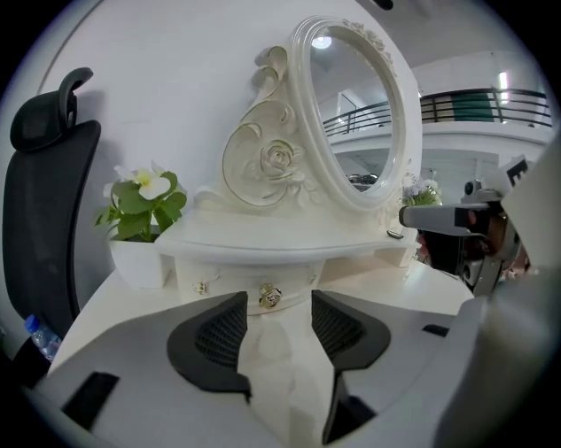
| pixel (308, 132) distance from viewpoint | 21.2 cm |
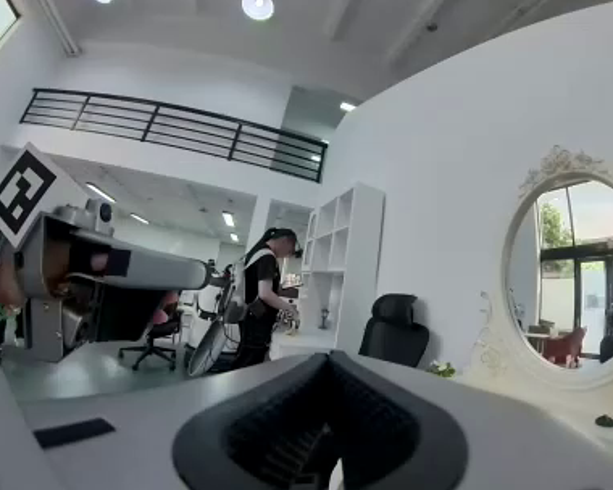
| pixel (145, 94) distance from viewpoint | 370.8 cm |
